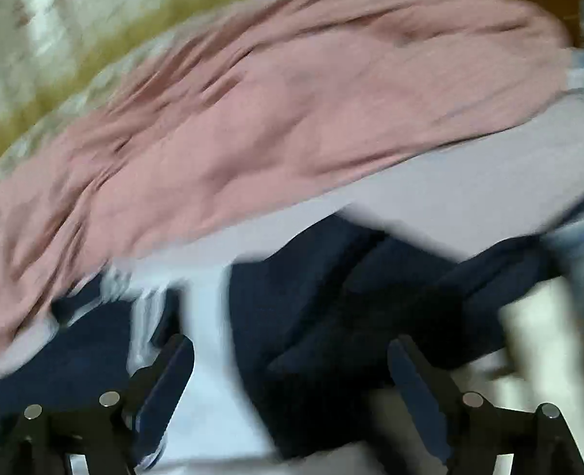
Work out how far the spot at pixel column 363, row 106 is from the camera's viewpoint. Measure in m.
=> 0.338 m
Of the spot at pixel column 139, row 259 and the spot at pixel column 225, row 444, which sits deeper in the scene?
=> The spot at pixel column 139, row 259
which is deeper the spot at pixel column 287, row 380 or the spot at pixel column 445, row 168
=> The spot at pixel column 445, row 168
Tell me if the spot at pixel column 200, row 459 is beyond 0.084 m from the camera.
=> Yes
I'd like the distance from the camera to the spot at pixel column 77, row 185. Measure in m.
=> 0.411 m
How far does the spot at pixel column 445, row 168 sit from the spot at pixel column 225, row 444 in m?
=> 0.331 m
